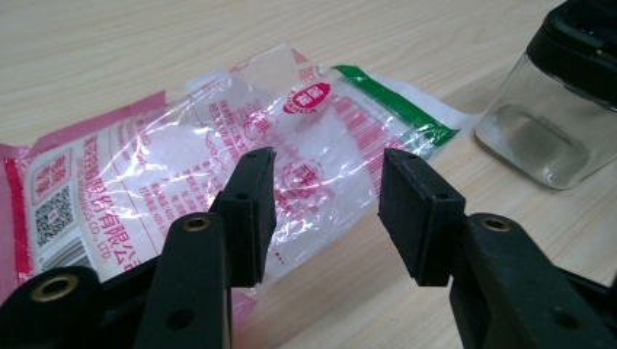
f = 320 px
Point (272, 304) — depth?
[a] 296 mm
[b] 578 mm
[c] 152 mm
[c] 152 mm
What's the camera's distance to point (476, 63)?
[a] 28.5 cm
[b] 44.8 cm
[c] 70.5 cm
[a] 28.5 cm
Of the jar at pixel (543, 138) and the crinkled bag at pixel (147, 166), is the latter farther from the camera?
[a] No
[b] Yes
[a] No
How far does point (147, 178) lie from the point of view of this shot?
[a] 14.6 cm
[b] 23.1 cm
[a] 14.6 cm
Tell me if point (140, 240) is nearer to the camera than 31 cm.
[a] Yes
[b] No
[a] Yes
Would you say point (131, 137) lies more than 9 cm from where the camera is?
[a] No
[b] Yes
[b] Yes
